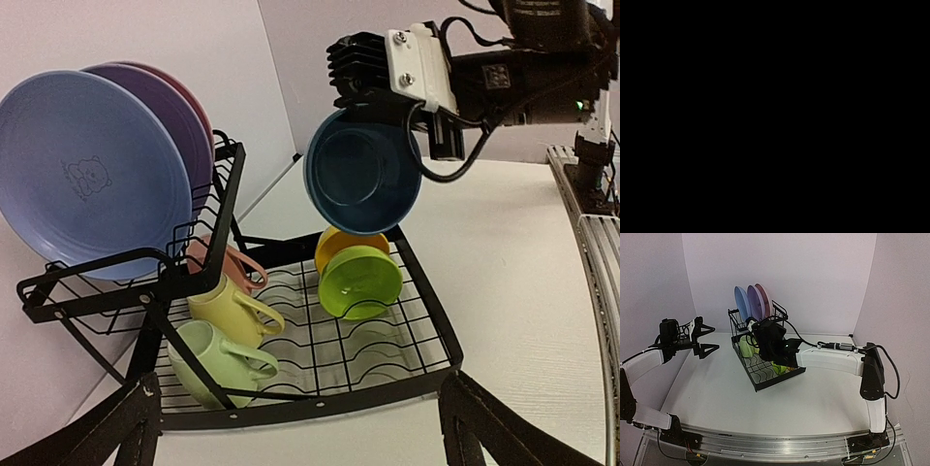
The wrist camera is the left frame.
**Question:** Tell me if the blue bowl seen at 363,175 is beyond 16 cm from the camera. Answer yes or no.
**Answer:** Yes.

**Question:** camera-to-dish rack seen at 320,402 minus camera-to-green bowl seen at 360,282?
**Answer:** -12.1 cm.

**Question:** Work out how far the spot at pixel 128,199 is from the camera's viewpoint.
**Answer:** 25.5 cm.

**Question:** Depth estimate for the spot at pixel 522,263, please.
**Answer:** 45.0 cm.

